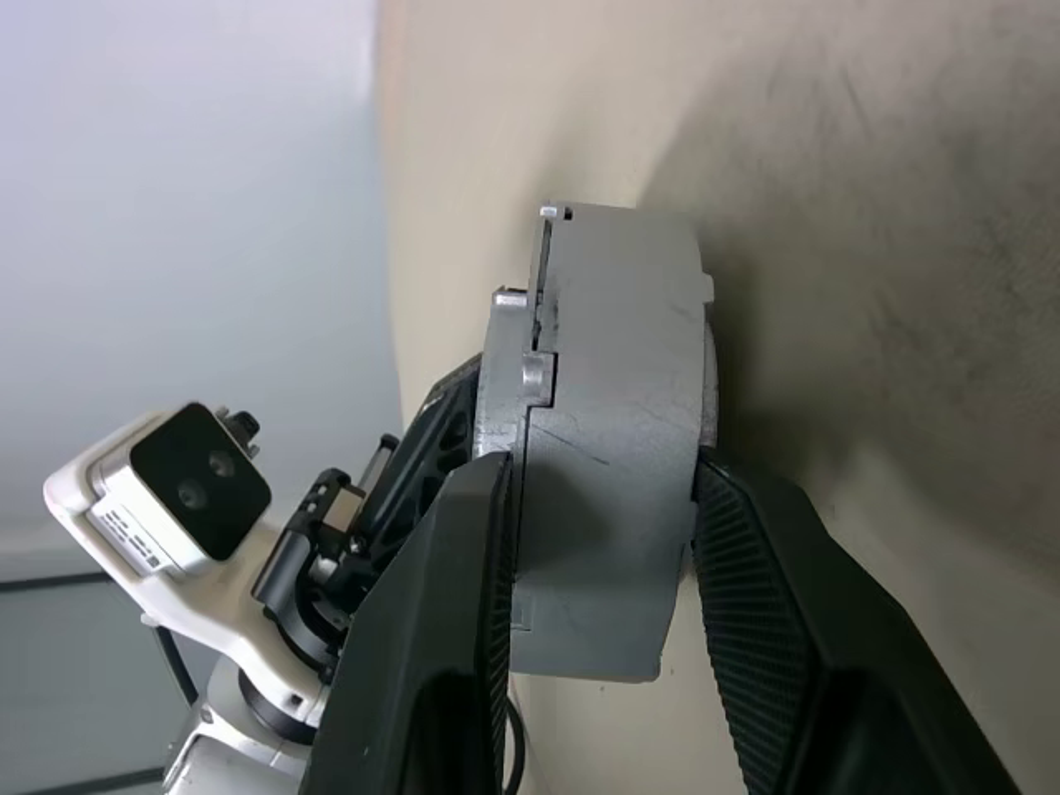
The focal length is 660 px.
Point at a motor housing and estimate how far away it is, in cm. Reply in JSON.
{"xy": [607, 439], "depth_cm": 9.1}
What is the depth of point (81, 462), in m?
0.176
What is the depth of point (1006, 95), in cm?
7.2
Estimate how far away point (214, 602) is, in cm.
18.4
